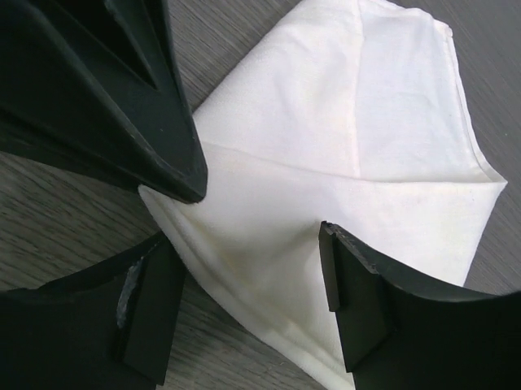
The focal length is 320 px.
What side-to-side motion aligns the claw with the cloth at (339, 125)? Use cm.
5.2 centimeters to the right
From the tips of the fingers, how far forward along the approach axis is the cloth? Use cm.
About 8.4 centimeters
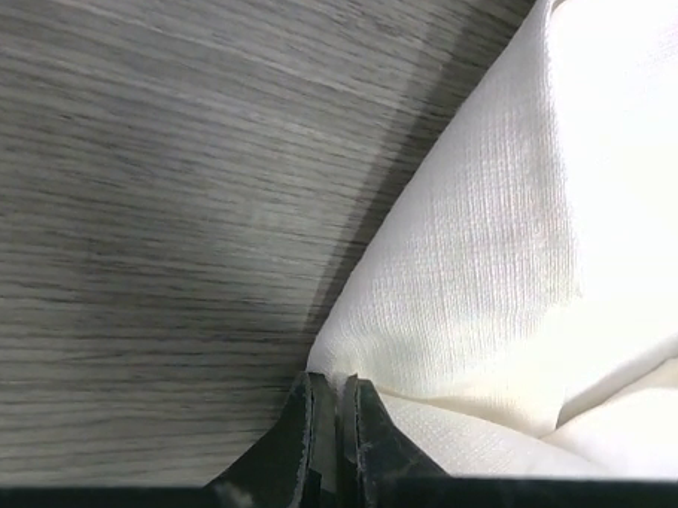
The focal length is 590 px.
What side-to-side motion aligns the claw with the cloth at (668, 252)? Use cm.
11.3 centimeters to the right
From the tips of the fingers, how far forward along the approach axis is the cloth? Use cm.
About 6.2 centimeters
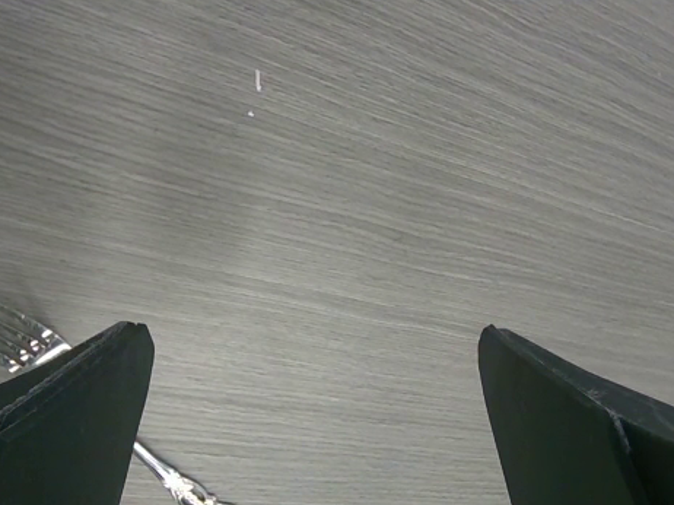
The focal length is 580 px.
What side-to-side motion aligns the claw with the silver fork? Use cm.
15.1 centimeters to the left
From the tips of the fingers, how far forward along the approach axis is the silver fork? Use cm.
About 6.8 centimeters
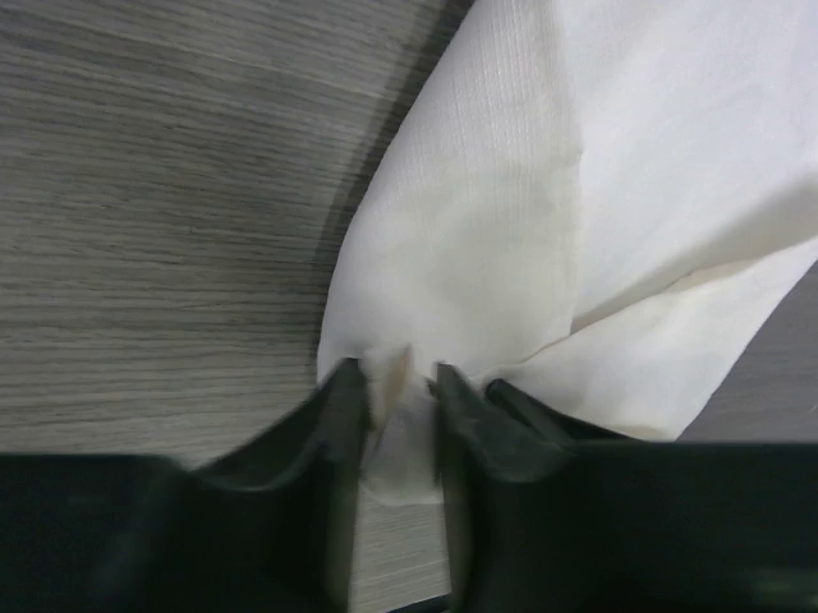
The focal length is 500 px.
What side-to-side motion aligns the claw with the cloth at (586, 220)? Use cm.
7.0 centimeters to the right
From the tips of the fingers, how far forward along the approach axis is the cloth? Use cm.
About 6.4 centimeters
